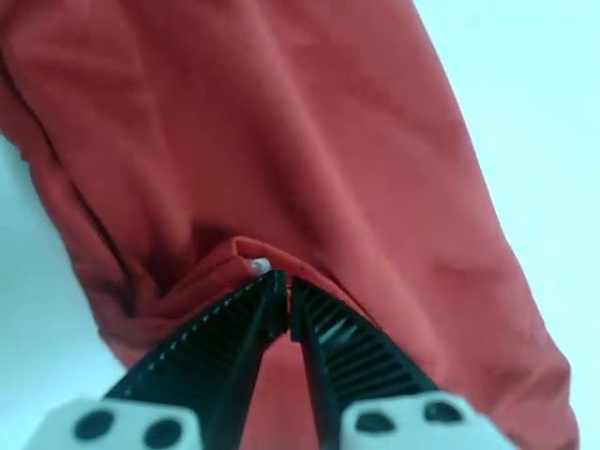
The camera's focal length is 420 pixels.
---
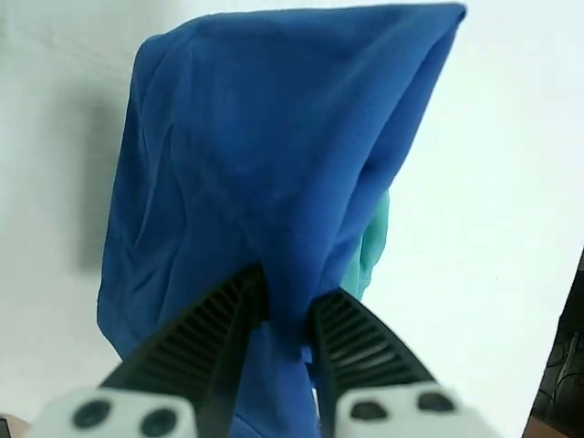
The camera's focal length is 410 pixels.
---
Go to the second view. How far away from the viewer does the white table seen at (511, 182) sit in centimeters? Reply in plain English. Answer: Somewhere near 36.9 centimetres.
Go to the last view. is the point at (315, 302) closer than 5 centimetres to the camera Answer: No
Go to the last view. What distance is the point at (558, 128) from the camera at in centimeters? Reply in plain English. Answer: 39.0 centimetres from the camera.
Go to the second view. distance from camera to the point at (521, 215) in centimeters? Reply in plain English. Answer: Somewhere near 37.7 centimetres.
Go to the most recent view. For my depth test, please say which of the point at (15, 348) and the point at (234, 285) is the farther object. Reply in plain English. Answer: The point at (15, 348) is farther.
